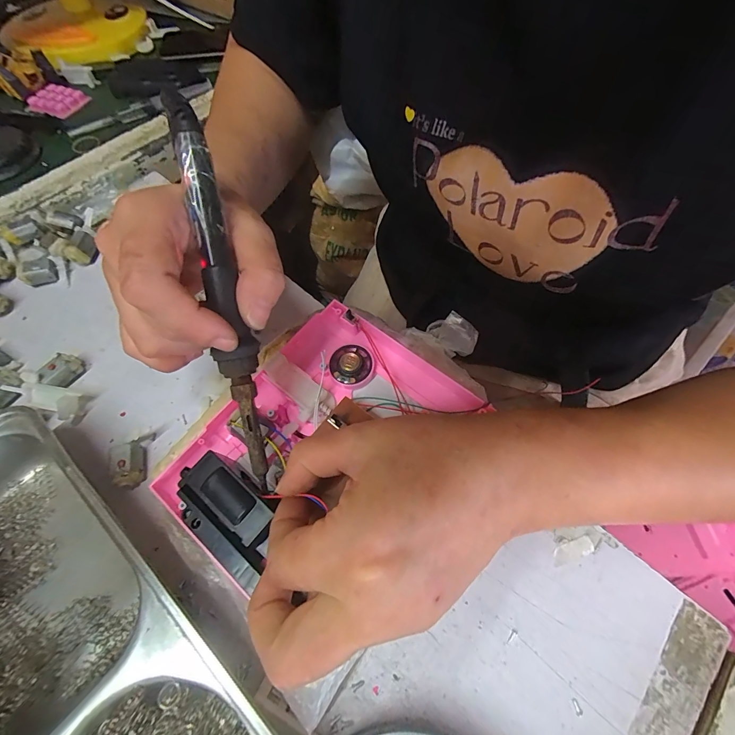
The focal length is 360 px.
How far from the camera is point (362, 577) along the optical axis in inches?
4.74

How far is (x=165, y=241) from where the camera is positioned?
152 millimetres

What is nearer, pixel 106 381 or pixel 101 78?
pixel 106 381

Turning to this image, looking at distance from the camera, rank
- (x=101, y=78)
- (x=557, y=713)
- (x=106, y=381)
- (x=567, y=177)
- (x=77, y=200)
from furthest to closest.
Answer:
(x=101, y=78) → (x=77, y=200) → (x=106, y=381) → (x=557, y=713) → (x=567, y=177)

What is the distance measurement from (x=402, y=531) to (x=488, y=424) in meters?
0.062

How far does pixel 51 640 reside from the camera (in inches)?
7.92

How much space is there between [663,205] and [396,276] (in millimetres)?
232

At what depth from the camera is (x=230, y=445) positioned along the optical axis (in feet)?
0.737

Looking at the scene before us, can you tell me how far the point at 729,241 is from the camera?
152mm

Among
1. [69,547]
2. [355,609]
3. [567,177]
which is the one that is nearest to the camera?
[355,609]

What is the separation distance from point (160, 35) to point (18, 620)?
697 mm

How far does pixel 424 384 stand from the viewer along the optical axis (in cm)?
23.5

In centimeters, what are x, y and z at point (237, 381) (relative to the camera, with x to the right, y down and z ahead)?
(-6.6, 0.7, 18.1)

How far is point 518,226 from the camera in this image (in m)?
0.198

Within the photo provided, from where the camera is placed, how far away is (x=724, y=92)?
12.5 cm

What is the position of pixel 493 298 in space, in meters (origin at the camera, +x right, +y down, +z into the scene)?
(0.107, -0.059, 0.306)

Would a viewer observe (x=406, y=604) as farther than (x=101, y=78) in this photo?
No

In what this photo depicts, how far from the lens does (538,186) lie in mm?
176

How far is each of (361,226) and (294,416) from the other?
1.959ft

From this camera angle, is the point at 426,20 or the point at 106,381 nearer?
the point at 426,20

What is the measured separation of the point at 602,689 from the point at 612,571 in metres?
0.060

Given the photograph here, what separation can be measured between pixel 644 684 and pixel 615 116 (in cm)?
28.3

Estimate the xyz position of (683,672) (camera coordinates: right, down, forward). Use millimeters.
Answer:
(173, 167, 196)
